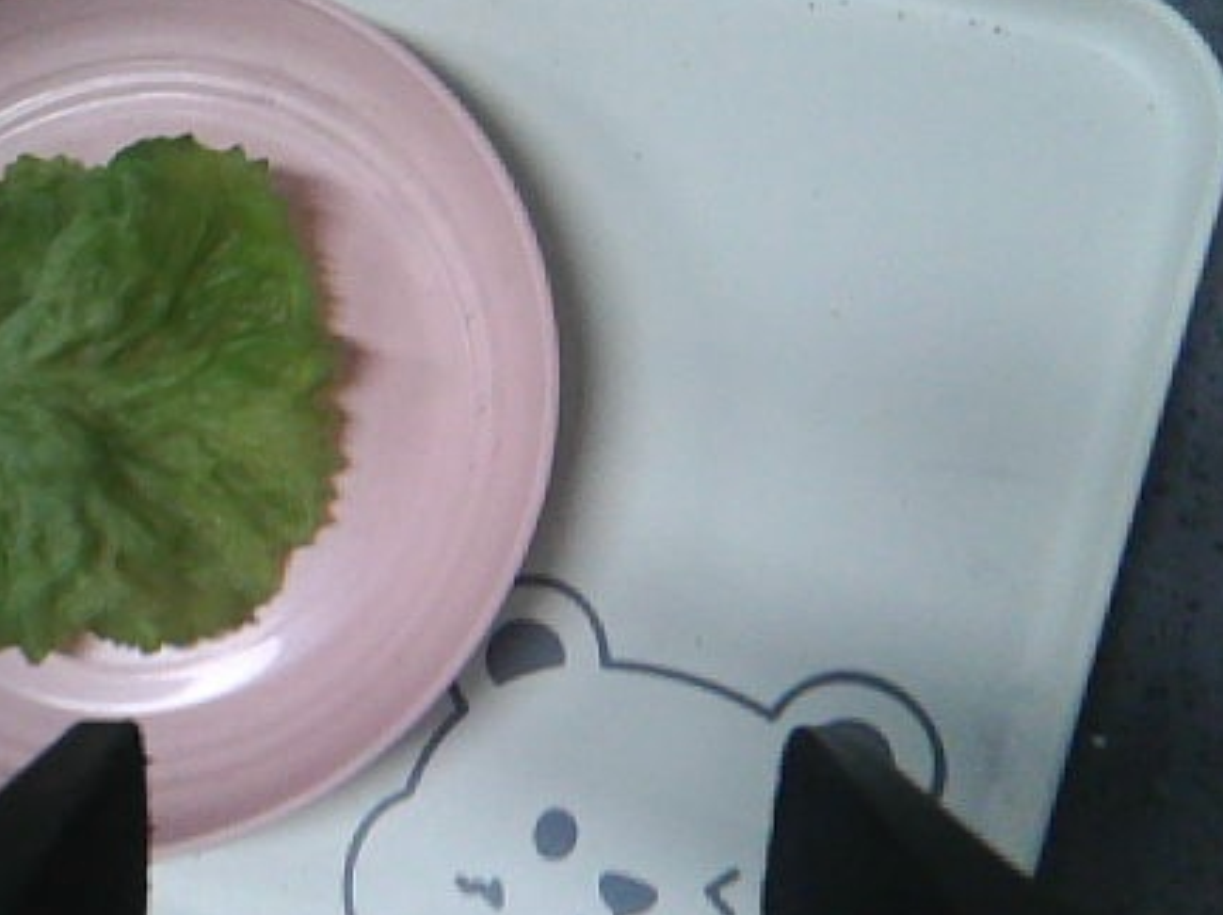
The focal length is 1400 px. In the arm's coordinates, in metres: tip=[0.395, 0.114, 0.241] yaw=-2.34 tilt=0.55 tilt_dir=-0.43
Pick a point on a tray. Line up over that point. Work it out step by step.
Tray: at (874, 196)
Going straight down, the gripper lands at: (617, 745)
Error right in the picture ~ 0.053 m
Error up in the picture ~ 0.114 m
Picture right, in the arm's axes = (cos(yaw), sin(yaw)) = (cos(-2.34), sin(-2.34)) = (-0.696, -0.718)
Picture up, in the arm's axes = (-sin(yaw), cos(yaw)) = (0.718, -0.696)
Move = error right * picture right + error up * picture up = 0.053 * (-0.696, -0.718) + 0.114 * (0.718, -0.696) = (0.045, -0.117) m
Goal = tip + move = (0.395, 0.114) + (0.045, -0.117) = (0.440, -0.003) m
Distance to move = sqrt(0.045**2 + (-0.117)**2) = 0.125 m
Already lined up (within 0.02 m)? 0.125 >= 0.02, so no
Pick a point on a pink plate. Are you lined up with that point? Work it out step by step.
Pink plate: at (83, 57)
Going straight down, the gripper lands at: (617, 745)
Error right in the picture ~ -0.122 m
Error up in the picture ~ 0.152 m
Picture right, in the arm's axes = (cos(yaw), sin(yaw)) = (cos(-2.34), sin(-2.34)) = (-0.696, -0.718)
Picture up, in the arm's axes = (-sin(yaw), cos(yaw)) = (0.718, -0.696)
Move = error right * picture right + error up * picture up = -0.122 * (-0.696, -0.718) + 0.152 * (0.718, -0.696) = (0.194, -0.018) m
Goal = tip + move = (0.395, 0.114) + (0.194, -0.018) = (0.589, 0.096) m
Distance to move = sqrt(0.194**2 + (-0.018)**2) = 0.195 m
Lined up (within 0.02 m)? 0.195 >= 0.02, so no
